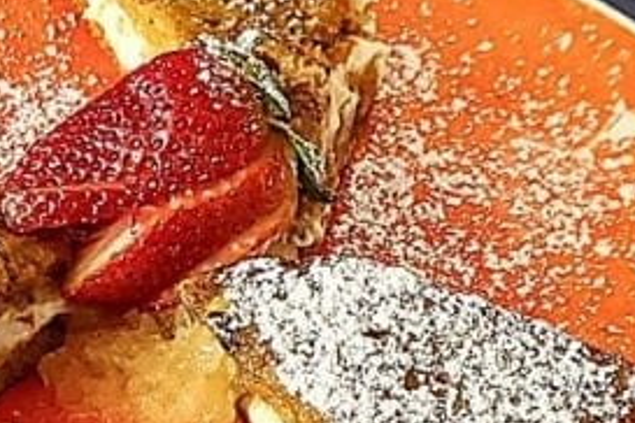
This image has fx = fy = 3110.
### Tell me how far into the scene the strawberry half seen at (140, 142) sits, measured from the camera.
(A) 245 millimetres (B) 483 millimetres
B

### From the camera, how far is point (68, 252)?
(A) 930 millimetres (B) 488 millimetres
B

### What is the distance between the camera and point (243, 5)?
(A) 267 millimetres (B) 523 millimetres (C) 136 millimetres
B

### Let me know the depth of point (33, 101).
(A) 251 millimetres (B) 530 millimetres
B

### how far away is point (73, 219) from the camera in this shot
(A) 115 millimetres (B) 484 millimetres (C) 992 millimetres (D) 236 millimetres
B

